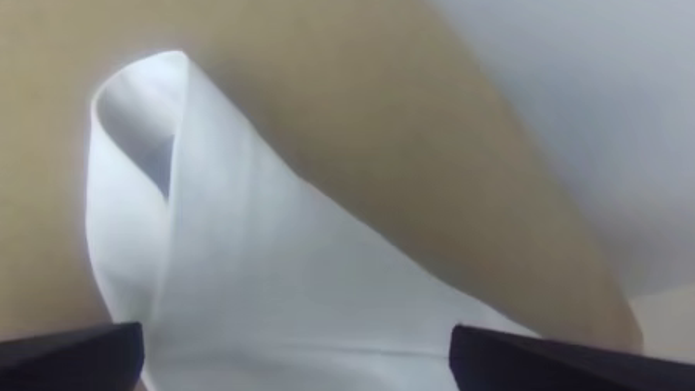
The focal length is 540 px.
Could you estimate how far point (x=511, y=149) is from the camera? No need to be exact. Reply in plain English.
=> The depth at point (x=511, y=149) is 17 inches.
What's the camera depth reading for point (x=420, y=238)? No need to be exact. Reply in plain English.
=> Point (x=420, y=238) appears at a camera distance of 11 inches.
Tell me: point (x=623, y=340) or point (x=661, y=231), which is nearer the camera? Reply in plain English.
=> For point (x=623, y=340) versus point (x=661, y=231), closer to the camera is point (x=623, y=340).
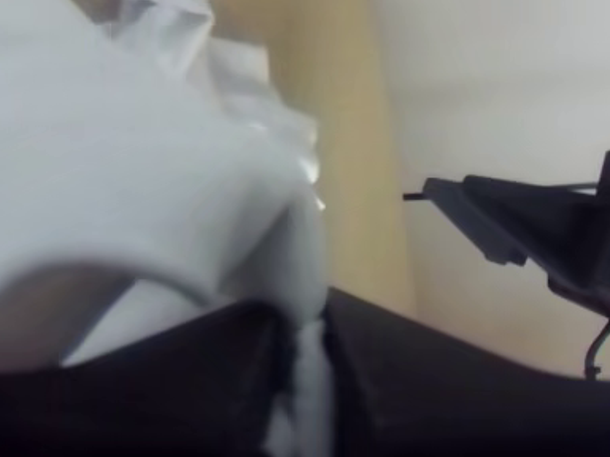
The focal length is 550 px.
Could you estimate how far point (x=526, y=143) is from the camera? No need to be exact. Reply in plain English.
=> The depth at point (x=526, y=143) is 65 inches.
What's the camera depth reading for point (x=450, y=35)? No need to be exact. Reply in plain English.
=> Point (x=450, y=35) appears at a camera distance of 54 inches.
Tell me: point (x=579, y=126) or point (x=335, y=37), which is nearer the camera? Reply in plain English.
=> For point (x=579, y=126) versus point (x=335, y=37), closer to the camera is point (x=335, y=37).
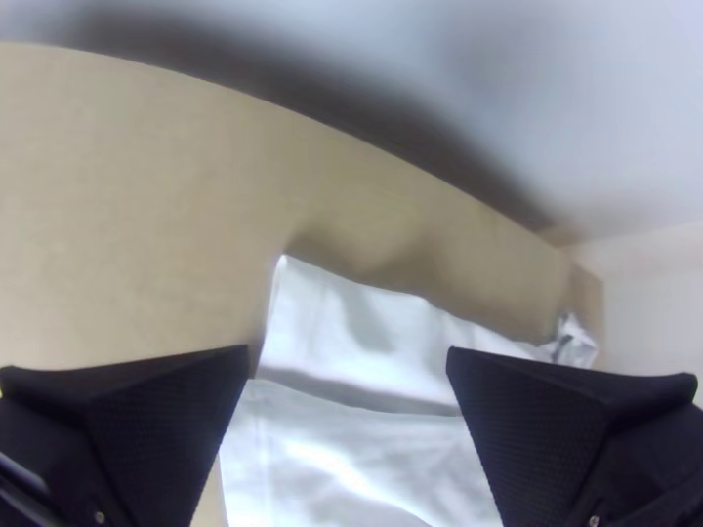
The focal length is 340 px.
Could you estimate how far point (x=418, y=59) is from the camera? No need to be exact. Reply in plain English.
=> The depth at point (x=418, y=59) is 15 inches.
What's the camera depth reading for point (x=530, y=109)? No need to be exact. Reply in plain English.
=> Point (x=530, y=109) appears at a camera distance of 17 inches.
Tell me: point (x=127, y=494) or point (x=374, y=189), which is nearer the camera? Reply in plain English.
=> For point (x=127, y=494) versus point (x=374, y=189), closer to the camera is point (x=127, y=494).
